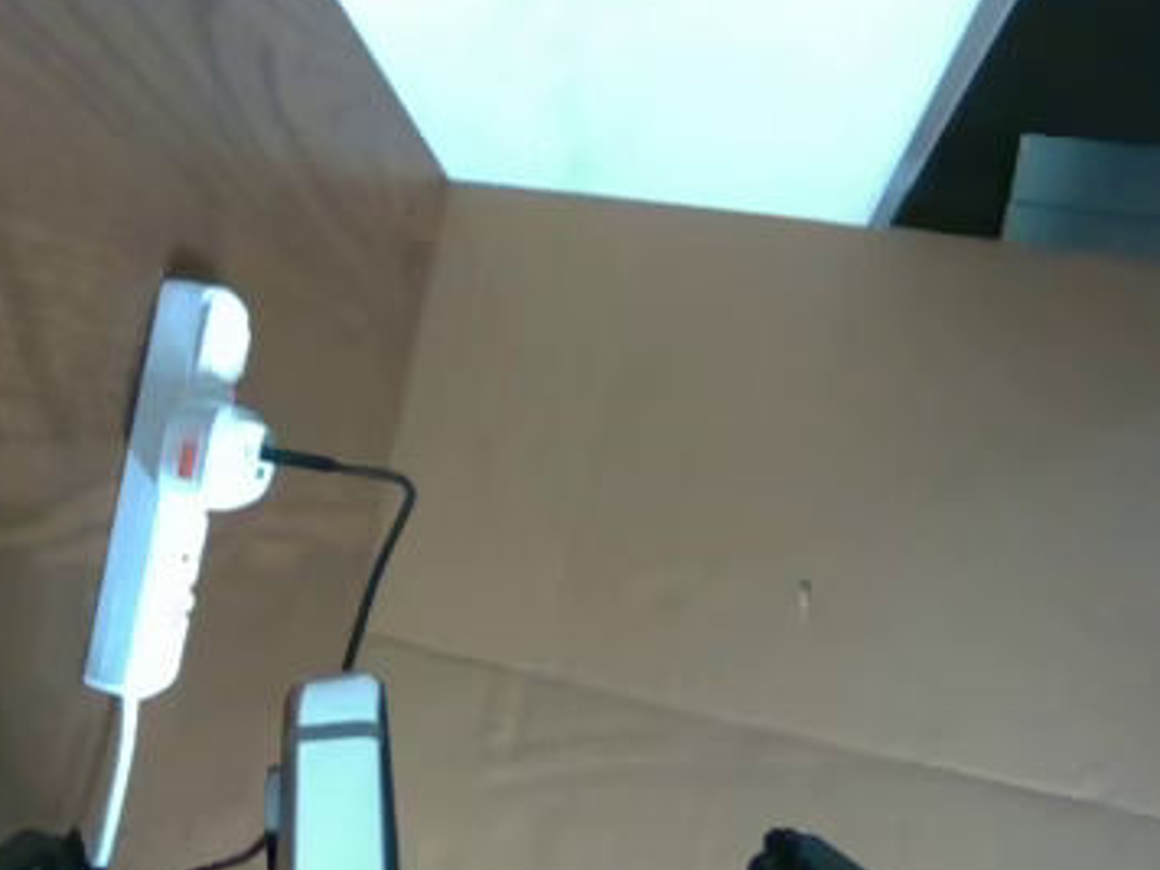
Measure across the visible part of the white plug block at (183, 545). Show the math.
Physical span: about 20.7 cm
Endpoints: (155, 692), (231, 296)
Apparent span = sqrt((231 - 155)^2 + (692 - 296)^2) = 403 px
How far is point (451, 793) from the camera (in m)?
0.894
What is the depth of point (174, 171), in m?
0.512
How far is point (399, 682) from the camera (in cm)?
91.6
